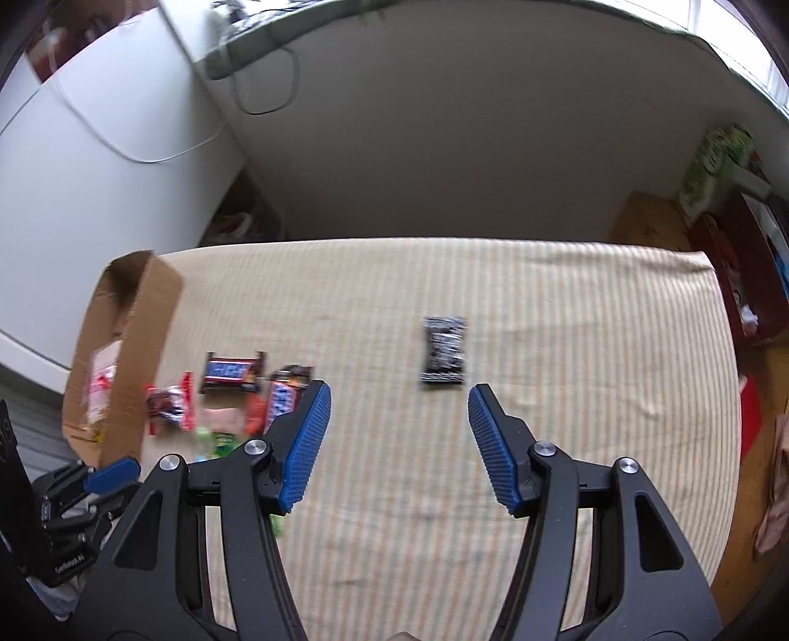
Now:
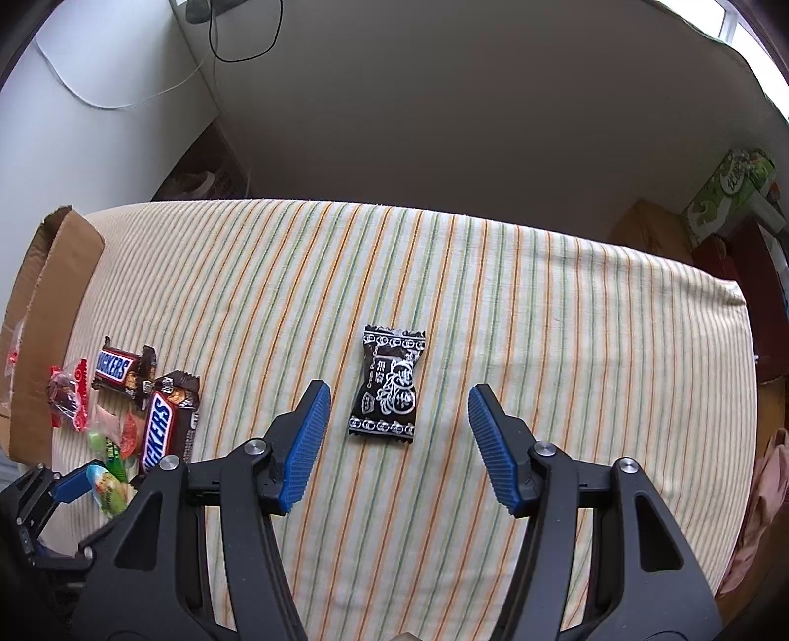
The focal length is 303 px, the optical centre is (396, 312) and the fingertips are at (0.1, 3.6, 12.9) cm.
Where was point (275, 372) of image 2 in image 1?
[369, 355]
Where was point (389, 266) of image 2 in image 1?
[434, 278]
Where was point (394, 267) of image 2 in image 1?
[438, 278]
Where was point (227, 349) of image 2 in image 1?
[329, 345]
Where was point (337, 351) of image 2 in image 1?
[409, 335]
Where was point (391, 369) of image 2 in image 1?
[446, 341]
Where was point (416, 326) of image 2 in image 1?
[457, 313]
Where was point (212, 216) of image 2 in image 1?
[291, 254]
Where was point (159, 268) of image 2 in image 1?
[250, 296]
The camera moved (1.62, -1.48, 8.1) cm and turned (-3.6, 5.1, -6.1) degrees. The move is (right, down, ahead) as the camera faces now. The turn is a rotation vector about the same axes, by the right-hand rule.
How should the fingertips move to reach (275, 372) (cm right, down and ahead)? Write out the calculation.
Same point in image 1: (369, 355)
Lens distortion: too large to triangulate
Depth ≈ 13.7 cm
Right of the camera ≈ -5.8 cm
Down from the camera ≈ 2.9 cm
Offset = (right, down, depth) − fingertips = (-5.8, 2.9, 13.7) − (0.1, 3.6, 12.9) = (-5.9, -0.7, 0.8) cm
Between the fingers? no
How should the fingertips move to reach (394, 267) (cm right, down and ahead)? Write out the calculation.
Same point in image 1: (438, 278)
Lens distortion: small
Corrected for the turn = (438, 278) rotated by (3.6, -5.1, 6.1) degrees = (415, 262)
Disparity in x = 415 − 394 = 21 px
Pixels from centre = 415 − 396 = 19 px
Depth = (focal length × move right − pixels from centre × move ahead) ÷ disparity = (303 × 1.62 − 19 × 8.1) ÷ 21 = (490.86 − 153.9) ÷ 21 = 336.96 ÷ 21 = 16.0 cm
Right of the camera = (x − centre x) × depth ÷ focal length = (394 − 396) × 16.0 ÷ 303 = -0.1 cm
Down from the camera = (y − centre y) × depth ÷ focal length = (267 − 312) × 16.0 ÷ 303 = -2.4 cm
Offset = (right, down, depth) − fingertips = (-0.1, -2.4, 16.0) − (0.1, 3.6, 12.9) = (-0.2, -6.0, 3.1) cm
Between the fingers? no
